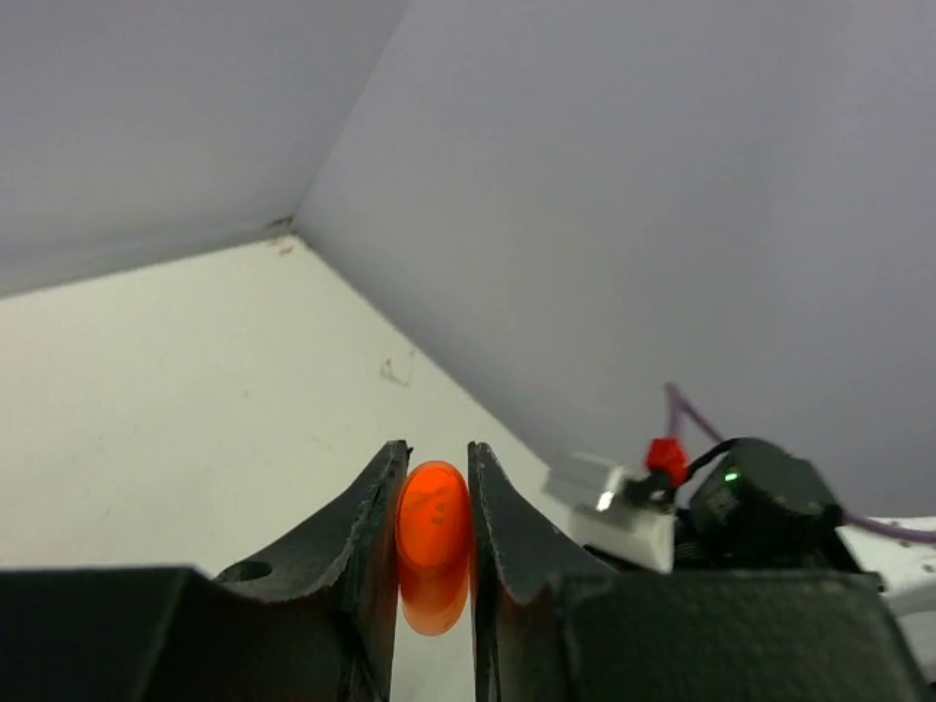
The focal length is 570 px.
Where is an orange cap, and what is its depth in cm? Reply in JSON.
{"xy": [435, 528], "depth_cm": 11.5}
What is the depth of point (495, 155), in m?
0.755
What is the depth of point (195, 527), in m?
0.448
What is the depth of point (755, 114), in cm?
63.4
